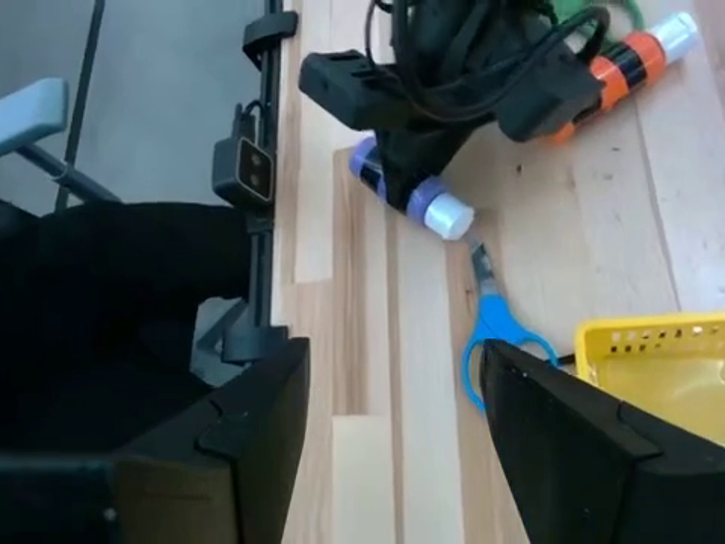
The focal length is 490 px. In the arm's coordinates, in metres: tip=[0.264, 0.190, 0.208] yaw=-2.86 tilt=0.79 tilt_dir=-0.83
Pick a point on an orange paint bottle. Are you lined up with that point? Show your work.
Orange paint bottle: at (621, 62)
Where the gripper would land if lowered vertically: (515, 413)
Error right in the image ~ 0.087 m
Error up in the image ~ 0.205 m
Image right, in the arm's axes = (cos(yaw), sin(yaw)) = (cos(-2.86), sin(-2.86)) = (-0.961, -0.278)
Image up, in the arm's axes = (-sin(yaw), cos(yaw)) = (0.278, -0.961)
Move = error right * image right + error up * image up = 0.087 * (-0.961, -0.278) + 0.205 * (0.278, -0.961) = (-0.027, -0.221) m
Target = tip + move = (0.264, 0.190) + (-0.027, -0.221) = (0.237, -0.031) m
Distance to move = sqrt((-0.027)**2 + (-0.221)**2) = 0.223 m
Lined up (within 0.02 m)? 0.223 >= 0.02, so no
